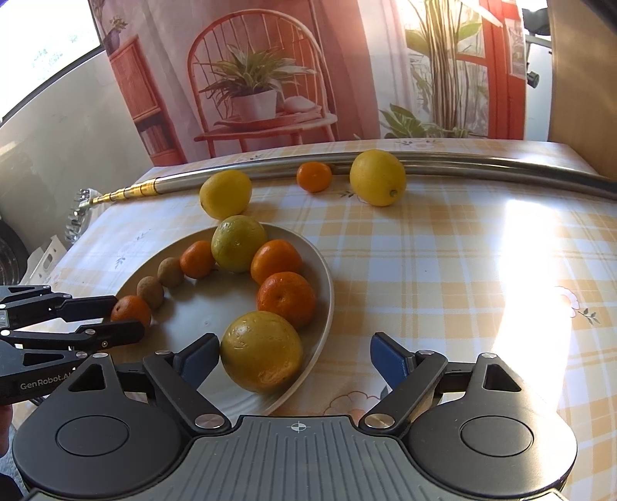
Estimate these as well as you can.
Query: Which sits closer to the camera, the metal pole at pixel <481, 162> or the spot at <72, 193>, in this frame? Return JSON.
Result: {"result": "metal pole at pixel <481, 162>"}
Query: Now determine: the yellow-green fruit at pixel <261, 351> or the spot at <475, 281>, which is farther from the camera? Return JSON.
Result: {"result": "spot at <475, 281>"}
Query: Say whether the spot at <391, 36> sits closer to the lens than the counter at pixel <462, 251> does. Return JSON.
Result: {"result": false}
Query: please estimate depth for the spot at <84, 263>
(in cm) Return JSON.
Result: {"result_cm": 35.5}
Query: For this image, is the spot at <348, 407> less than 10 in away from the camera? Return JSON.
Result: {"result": true}
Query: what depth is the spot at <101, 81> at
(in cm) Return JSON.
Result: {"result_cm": 81.5}
